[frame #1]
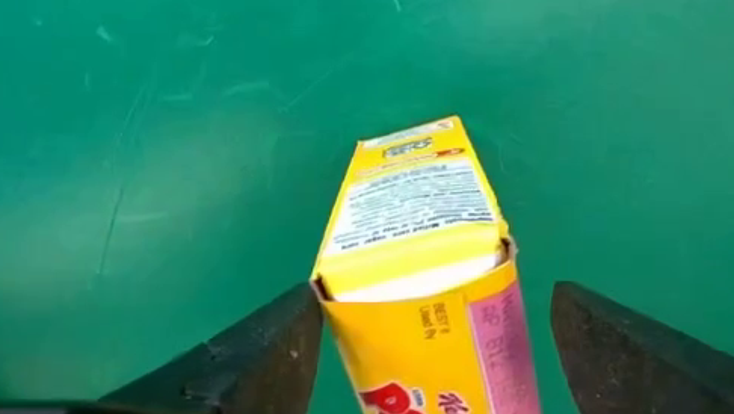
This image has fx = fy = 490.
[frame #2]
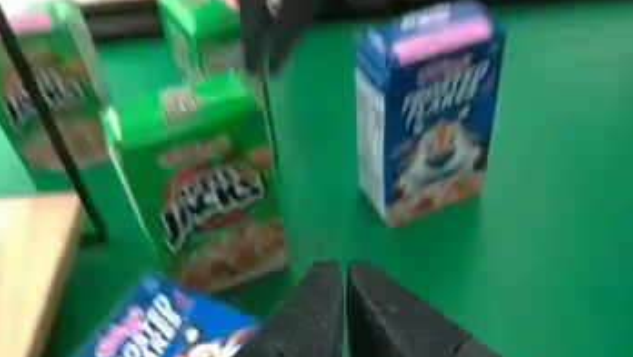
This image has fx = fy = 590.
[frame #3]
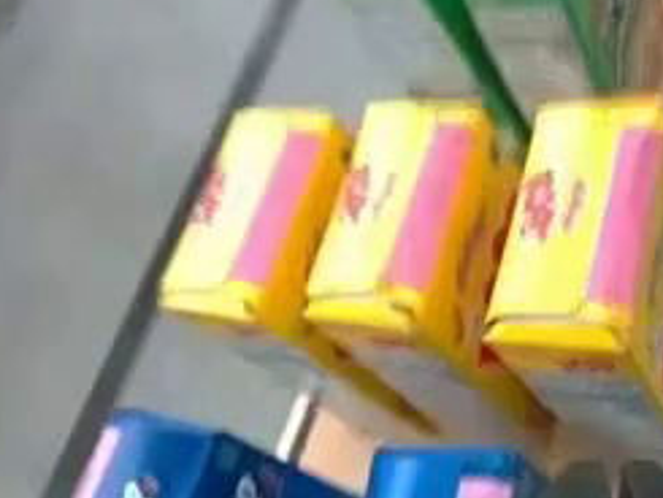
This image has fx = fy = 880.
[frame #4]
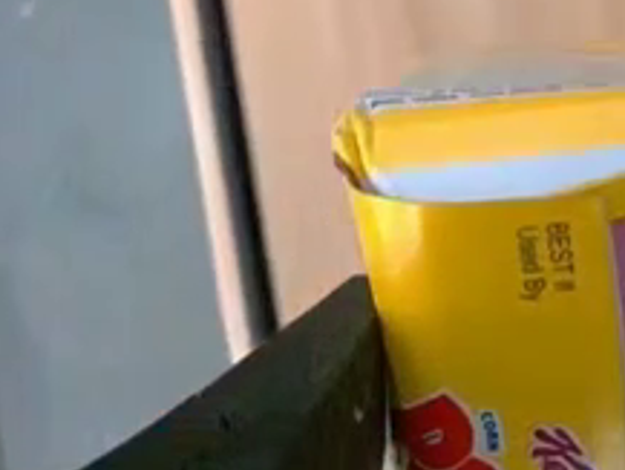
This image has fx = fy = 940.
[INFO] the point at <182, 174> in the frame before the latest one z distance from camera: 75.6 inches
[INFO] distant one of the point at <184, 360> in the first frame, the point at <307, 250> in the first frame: the point at <307, 250> in the first frame
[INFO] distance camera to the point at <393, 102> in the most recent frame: 3.8 inches
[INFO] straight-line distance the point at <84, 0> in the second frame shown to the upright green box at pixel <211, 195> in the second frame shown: 16.8 inches
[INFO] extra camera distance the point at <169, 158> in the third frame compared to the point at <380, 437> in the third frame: 62.8 inches
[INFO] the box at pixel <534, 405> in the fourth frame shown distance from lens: 3.4 inches
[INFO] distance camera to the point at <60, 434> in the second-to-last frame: 68.0 inches
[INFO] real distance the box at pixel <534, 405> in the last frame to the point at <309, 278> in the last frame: 8.5 inches
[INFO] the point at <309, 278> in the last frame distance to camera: 11.8 inches
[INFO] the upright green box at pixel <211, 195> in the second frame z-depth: 11.8 inches
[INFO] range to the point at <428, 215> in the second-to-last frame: 10.0 inches
